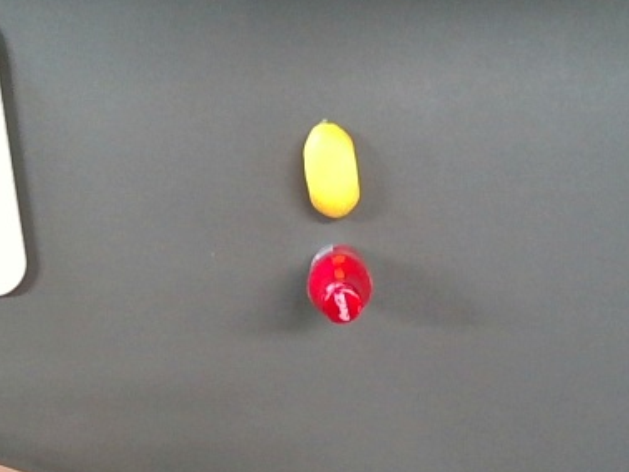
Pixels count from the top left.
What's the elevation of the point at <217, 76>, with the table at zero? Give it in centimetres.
It's 0 centimetres up.
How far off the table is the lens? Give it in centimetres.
The camera is at 62 centimetres.
